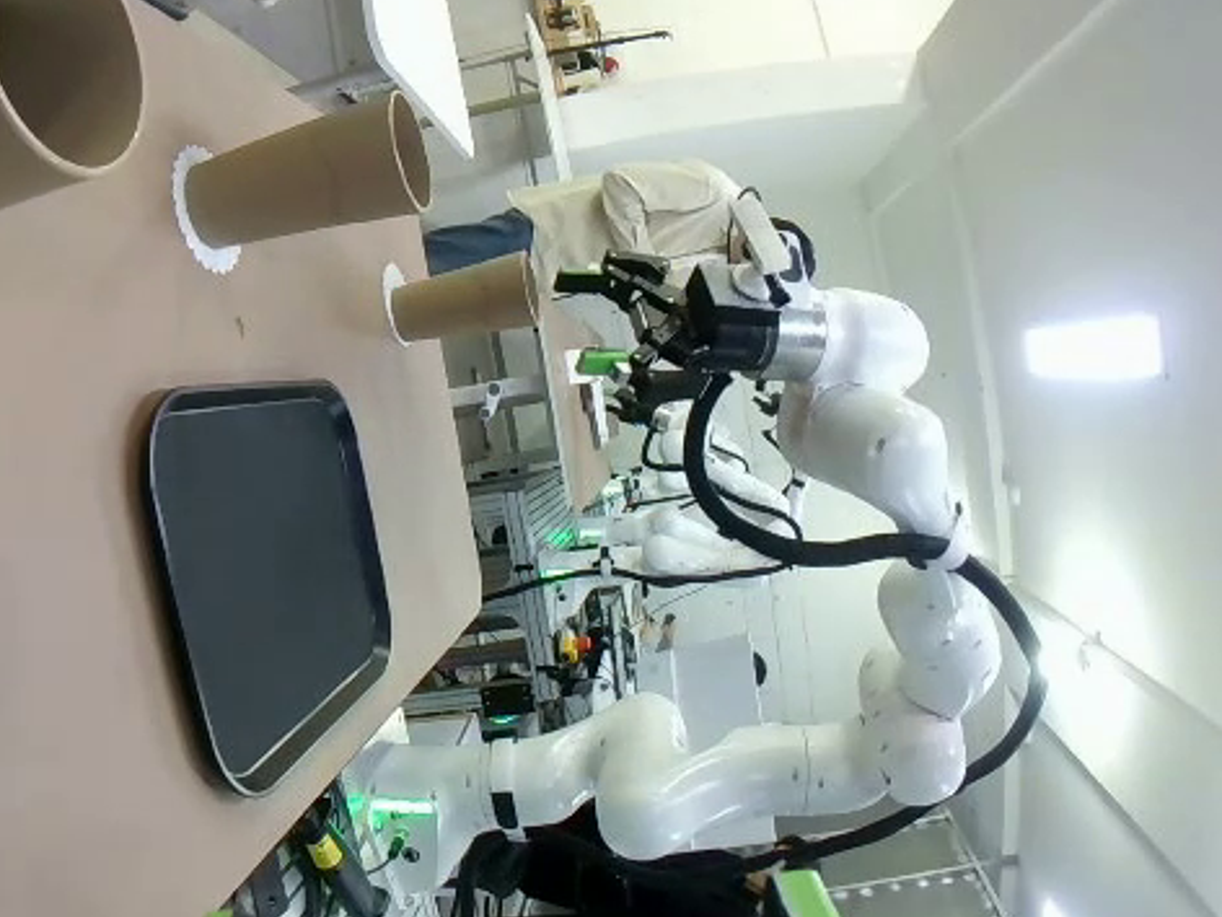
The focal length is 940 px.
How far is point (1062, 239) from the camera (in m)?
2.93
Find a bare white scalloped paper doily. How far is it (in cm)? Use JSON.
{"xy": [221, 260], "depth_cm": 63.1}
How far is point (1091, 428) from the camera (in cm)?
298.4
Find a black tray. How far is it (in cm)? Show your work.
Position in the image: (260, 519)
Opposite edges: (237, 387), (304, 749)
Span in pixels = √((304 − 237)² + (749 − 387)²) = 368 px
True span ≈ 26.1 cm
Depth = focal length × true span / span in pixels = 940 × 26.1 / 368 = 66.7 cm
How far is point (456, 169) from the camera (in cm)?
395.0
